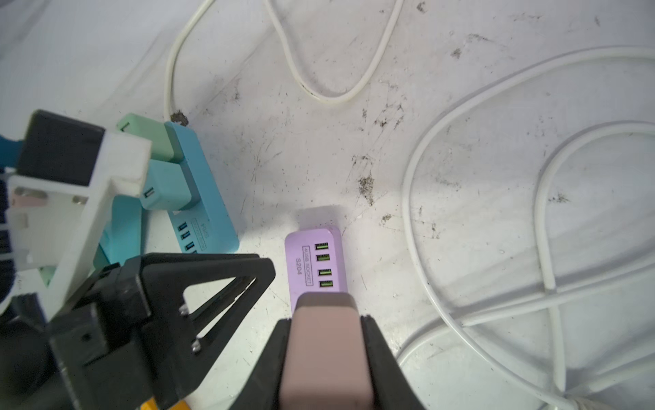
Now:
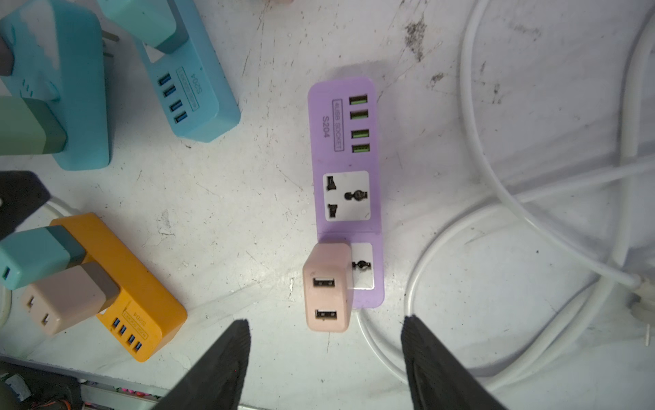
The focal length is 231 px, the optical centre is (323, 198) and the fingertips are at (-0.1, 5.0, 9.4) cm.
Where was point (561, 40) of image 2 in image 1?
[477, 191]
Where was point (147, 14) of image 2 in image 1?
[171, 200]
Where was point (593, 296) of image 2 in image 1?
out of view
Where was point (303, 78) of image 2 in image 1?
[285, 217]
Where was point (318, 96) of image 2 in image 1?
[292, 243]
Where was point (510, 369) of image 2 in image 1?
out of view
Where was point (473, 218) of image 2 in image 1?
[431, 335]
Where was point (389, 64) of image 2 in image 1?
[349, 207]
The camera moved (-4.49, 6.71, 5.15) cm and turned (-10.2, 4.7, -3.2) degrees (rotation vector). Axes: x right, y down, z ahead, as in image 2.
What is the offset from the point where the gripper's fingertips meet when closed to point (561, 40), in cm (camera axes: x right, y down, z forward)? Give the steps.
In image 1: (477, 191)
Lens distortion: small, but non-square pixels can throw off triangulation
Depth ≈ 16.0 cm
Right of the camera ≈ 16.6 cm
Down from the camera ≈ -10.3 cm
From the fingertips = (right, down, depth) − fingertips = (16.6, -10.3, 16.0) − (-0.1, 5.0, 9.4) = (16.7, -15.3, 6.6) cm
Between the fingers? no
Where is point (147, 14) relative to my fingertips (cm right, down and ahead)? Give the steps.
In image 1: (171, 200)
Lens distortion: small, but non-square pixels can throw off triangulation
Depth ≈ 14.8 cm
Right of the camera ≈ -11.3 cm
Down from the camera ≈ -11.1 cm
From the fingertips = (right, down, depth) − fingertips = (-11.3, -11.1, 14.8) − (-0.1, 5.0, 9.4) = (-11.2, -16.1, 5.4) cm
Between the fingers? no
